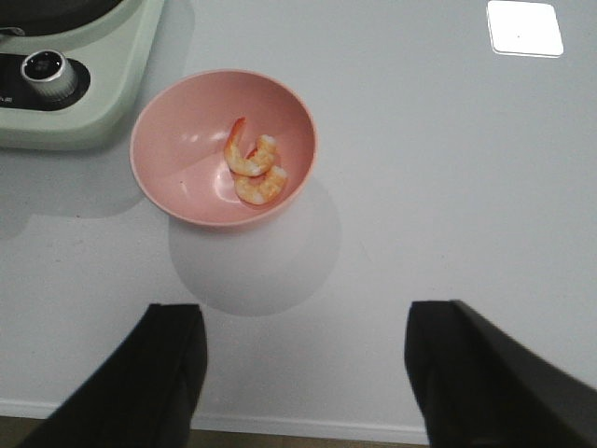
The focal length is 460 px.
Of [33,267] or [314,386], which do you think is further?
[33,267]

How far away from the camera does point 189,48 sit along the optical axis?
1.476 ft

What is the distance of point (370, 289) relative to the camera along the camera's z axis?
0.35 m

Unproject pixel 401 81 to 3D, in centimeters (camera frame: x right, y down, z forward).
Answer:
(10.0, -12.4, 43.5)

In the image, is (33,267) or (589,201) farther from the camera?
(589,201)

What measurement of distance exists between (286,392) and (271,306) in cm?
6.0

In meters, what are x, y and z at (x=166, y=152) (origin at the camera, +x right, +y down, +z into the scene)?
(-0.101, -0.047, 0.359)

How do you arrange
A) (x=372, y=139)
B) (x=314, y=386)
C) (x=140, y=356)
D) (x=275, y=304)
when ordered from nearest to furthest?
(x=140, y=356), (x=314, y=386), (x=275, y=304), (x=372, y=139)

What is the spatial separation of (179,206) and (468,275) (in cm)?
22.6

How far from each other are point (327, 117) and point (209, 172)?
0.392 feet

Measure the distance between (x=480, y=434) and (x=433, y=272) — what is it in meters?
0.29

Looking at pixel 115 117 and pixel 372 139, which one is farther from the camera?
pixel 372 139

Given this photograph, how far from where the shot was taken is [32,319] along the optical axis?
33.4cm

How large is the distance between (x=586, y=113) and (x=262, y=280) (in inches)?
13.02

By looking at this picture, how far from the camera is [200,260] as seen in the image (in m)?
0.36

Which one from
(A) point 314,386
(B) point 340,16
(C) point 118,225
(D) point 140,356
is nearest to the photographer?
(D) point 140,356

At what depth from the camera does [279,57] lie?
0.45 meters

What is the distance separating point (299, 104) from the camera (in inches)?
13.69

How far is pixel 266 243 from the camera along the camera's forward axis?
363mm

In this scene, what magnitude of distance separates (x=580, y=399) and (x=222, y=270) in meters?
0.30

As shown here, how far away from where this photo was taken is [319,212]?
0.38 metres

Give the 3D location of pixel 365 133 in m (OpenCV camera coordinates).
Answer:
(0.062, -0.071, 0.409)

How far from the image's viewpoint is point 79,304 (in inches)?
13.35
